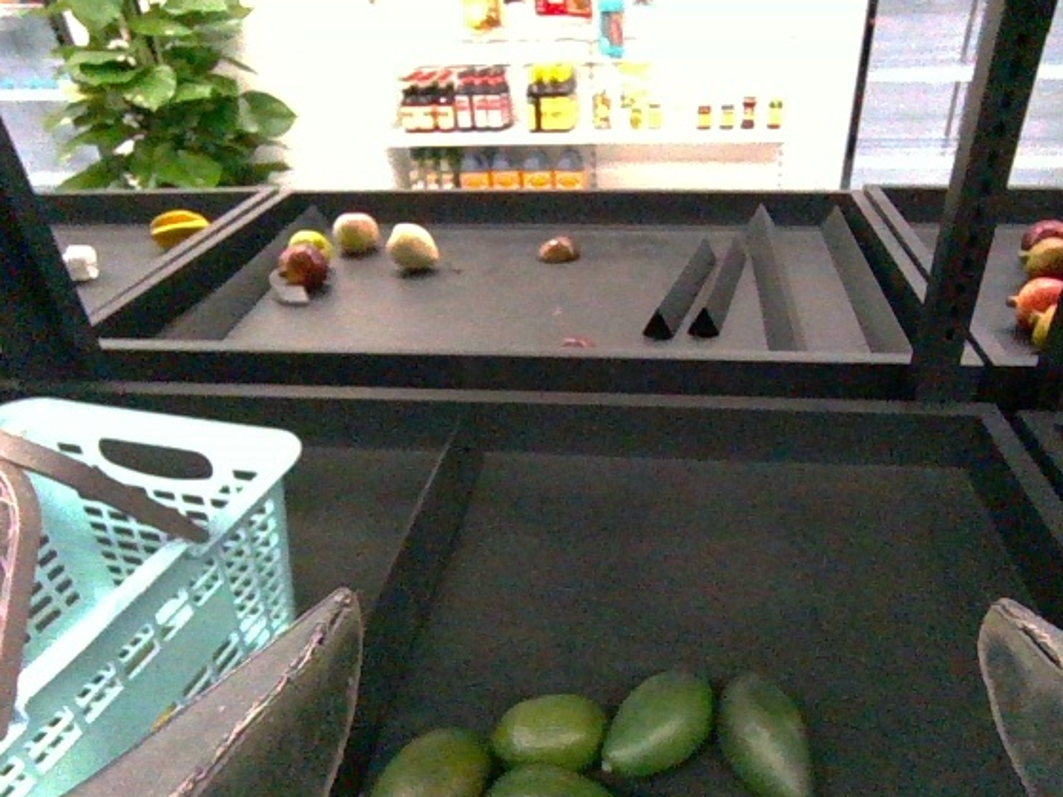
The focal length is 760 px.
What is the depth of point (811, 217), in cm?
147.4
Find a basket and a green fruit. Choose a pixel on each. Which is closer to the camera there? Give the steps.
Basket: pixel (141, 613), depth ~ 41.6 cm
Green fruit: pixel (659, 727), depth ~ 51.3 cm
Depths: 41.6 < 51.3
Answer: basket
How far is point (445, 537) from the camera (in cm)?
72.3
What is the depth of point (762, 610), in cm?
65.0
